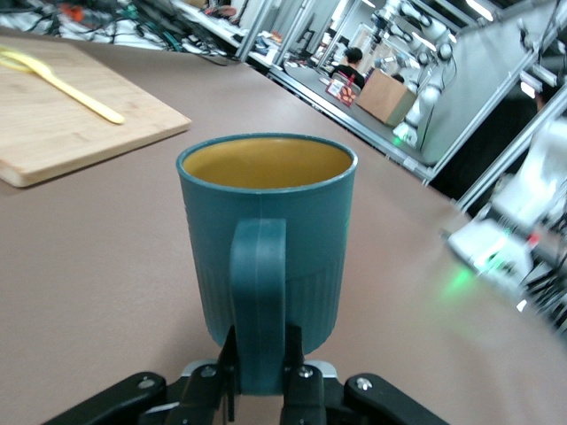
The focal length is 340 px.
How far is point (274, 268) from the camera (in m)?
0.107
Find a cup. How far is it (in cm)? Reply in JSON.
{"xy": [267, 197], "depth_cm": 11.6}
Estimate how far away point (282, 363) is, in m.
0.126
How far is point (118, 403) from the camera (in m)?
0.100
